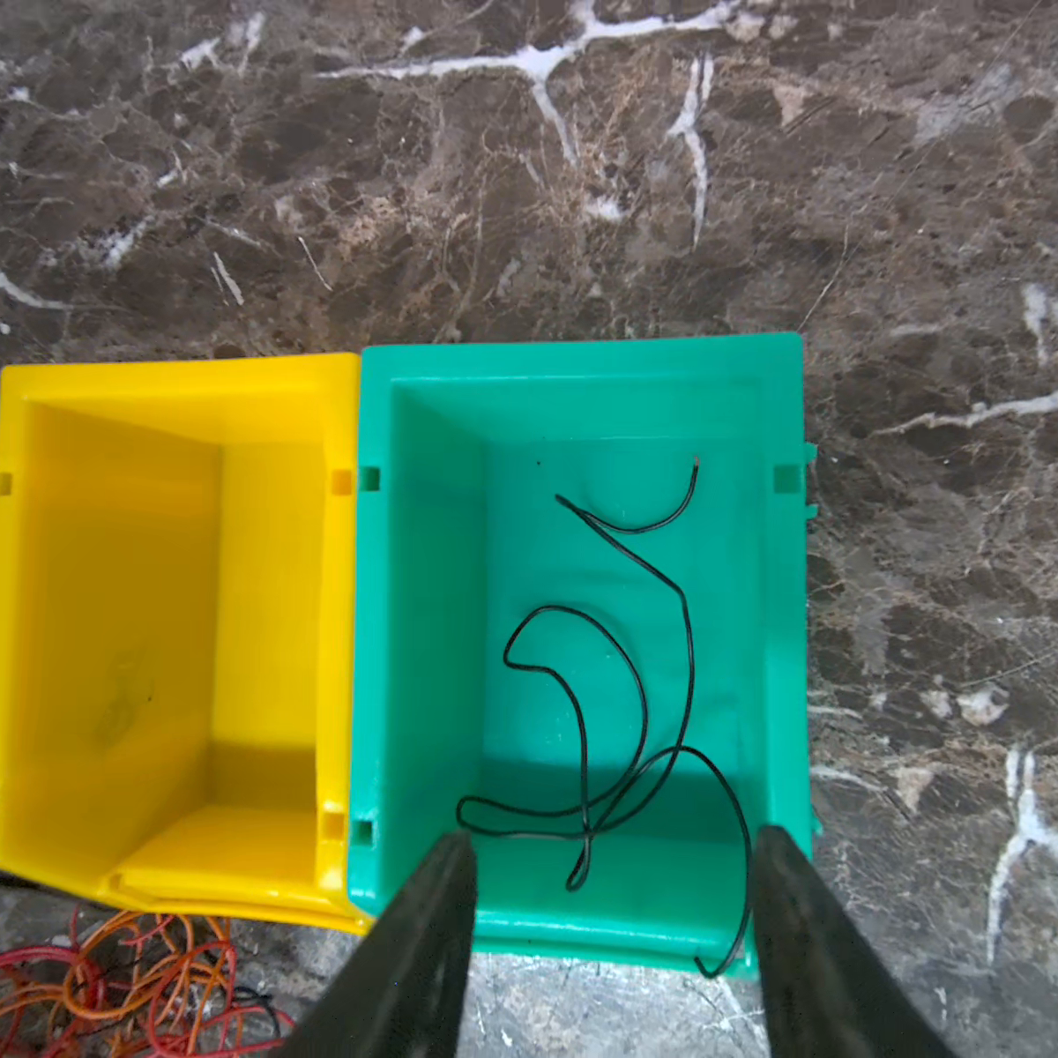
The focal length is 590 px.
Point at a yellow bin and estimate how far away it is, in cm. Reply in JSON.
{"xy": [168, 641], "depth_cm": 22.9}
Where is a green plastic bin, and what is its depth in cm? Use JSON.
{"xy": [622, 413], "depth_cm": 18.9}
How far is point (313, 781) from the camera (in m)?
0.24
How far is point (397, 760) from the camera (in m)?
0.16
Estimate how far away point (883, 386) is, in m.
0.22
